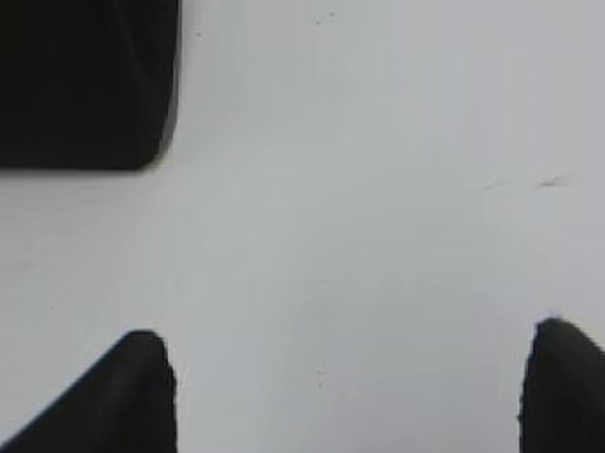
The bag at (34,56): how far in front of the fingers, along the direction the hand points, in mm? About 250 millimeters.
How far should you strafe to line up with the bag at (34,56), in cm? Left 12.5 centimeters.
